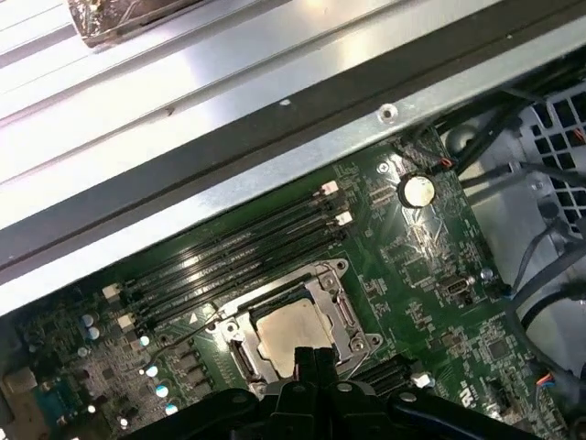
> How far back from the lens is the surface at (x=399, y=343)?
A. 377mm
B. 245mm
B
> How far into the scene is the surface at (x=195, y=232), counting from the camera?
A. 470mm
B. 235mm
B
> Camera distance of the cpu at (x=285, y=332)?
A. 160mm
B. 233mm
B
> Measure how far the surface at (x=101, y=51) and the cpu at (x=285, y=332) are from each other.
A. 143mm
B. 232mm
B
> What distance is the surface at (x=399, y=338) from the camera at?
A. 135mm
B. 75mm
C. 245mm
C
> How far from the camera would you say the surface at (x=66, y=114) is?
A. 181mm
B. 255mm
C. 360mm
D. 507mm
B
